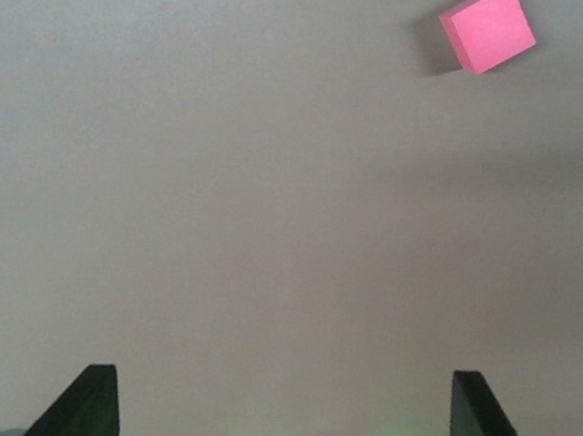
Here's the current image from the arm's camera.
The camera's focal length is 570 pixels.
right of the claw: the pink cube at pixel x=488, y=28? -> Yes.
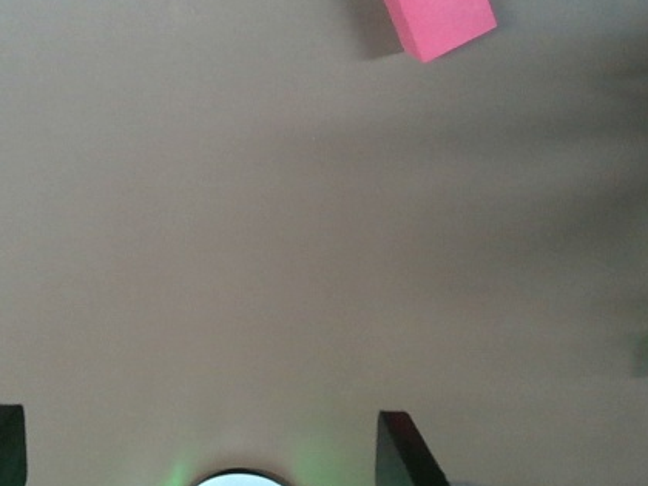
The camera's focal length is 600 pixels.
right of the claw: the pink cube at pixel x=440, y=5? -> Yes.
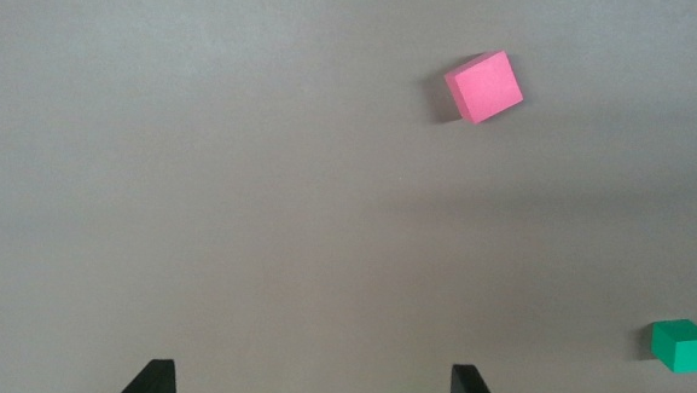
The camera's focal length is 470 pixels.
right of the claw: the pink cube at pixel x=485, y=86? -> Yes.
